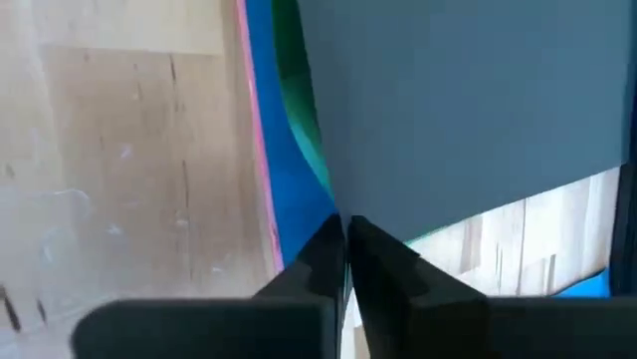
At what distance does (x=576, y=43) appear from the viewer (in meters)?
0.192

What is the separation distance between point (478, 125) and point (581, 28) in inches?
4.22

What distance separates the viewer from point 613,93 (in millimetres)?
221

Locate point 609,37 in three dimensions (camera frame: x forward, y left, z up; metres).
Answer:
(0.208, -0.190, 0.093)

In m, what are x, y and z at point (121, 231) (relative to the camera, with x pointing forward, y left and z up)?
(0.090, 0.055, -0.014)

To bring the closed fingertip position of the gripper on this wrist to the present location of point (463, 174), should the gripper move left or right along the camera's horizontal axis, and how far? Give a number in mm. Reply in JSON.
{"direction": "right", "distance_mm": 62}

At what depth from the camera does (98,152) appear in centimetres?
8.5

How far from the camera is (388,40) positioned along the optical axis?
0.127 m

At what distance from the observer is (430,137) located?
14.5 cm

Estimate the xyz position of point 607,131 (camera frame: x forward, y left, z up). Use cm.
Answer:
(22.5, -20.5, 3.5)

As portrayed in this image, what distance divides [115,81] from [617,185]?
0.353 meters

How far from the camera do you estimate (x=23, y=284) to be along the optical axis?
8.1cm

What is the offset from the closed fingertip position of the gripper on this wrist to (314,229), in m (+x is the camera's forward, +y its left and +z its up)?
(0.011, 0.012, 0.000)

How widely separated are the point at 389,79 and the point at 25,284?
13.2 centimetres

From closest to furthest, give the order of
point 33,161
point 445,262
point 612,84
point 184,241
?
1. point 33,161
2. point 184,241
3. point 445,262
4. point 612,84

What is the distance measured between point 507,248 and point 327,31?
0.543ft

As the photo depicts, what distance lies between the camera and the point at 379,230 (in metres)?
0.091

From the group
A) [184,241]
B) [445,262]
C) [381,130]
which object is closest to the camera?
[184,241]

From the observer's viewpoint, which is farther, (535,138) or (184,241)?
(535,138)

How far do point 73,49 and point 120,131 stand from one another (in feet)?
0.072

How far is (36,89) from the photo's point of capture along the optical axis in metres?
0.077

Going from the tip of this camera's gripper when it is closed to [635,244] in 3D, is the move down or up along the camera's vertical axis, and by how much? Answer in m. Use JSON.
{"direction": "down", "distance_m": 0.034}

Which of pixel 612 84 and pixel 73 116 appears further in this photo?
pixel 612 84

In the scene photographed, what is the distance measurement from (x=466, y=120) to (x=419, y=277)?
4.52 inches

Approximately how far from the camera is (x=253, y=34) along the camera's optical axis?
0.334ft

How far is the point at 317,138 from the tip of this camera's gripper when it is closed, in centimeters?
3.6

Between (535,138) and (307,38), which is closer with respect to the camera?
(307,38)
